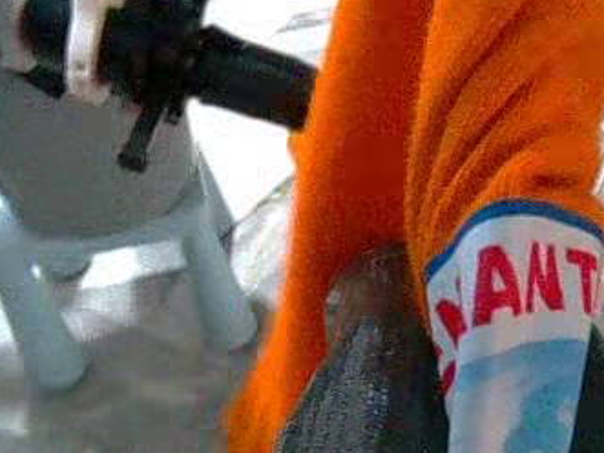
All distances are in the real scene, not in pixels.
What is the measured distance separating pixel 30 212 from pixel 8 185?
0.042m

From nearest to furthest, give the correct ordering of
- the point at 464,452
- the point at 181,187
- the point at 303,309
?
1. the point at 464,452
2. the point at 303,309
3. the point at 181,187

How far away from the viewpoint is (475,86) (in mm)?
67

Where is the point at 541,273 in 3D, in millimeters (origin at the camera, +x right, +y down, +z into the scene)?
(20, 4, 59)

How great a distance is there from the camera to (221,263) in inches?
42.12

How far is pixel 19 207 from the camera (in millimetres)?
949

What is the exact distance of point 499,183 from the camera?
6.3 centimetres

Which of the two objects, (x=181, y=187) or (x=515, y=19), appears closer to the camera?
(x=515, y=19)

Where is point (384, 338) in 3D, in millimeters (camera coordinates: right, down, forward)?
(8, 10, 67)

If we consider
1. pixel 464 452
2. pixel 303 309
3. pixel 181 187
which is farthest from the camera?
pixel 181 187

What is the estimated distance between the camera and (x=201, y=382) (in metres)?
1.116

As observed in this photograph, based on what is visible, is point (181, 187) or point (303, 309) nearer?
point (303, 309)

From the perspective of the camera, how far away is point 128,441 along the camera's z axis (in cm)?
106.0

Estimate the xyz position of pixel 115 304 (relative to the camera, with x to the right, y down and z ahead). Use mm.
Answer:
(-298, 128, 1242)

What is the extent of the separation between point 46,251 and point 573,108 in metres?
0.974

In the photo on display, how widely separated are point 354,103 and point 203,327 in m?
1.076

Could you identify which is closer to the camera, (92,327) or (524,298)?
(524,298)

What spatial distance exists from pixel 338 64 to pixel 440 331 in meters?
0.044

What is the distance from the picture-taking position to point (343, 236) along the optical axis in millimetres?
101

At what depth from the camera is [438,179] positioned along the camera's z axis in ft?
0.225

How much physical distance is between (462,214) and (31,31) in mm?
313

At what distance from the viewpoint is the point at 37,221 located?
958mm
